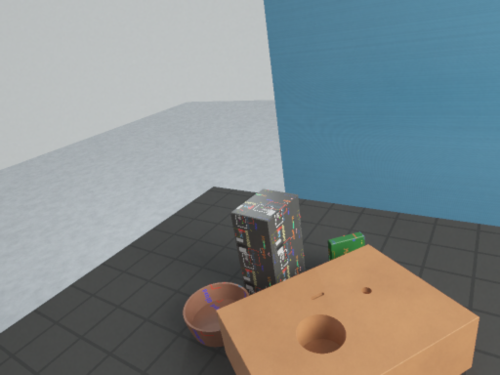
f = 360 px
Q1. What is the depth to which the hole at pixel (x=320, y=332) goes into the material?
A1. about 3.1 centimetres

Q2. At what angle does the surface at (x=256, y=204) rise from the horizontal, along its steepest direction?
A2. about 0°

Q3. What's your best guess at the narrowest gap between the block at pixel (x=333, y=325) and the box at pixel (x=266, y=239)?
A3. about 2.2 centimetres

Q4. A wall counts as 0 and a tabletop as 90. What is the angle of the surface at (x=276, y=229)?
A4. about 0°

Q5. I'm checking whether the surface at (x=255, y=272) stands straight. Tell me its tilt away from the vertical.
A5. about 0°

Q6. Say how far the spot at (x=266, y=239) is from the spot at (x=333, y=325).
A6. about 10.7 centimetres

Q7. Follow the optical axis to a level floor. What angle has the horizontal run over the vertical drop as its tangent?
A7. about 66°

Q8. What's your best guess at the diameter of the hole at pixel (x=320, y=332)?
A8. about 4.3 centimetres

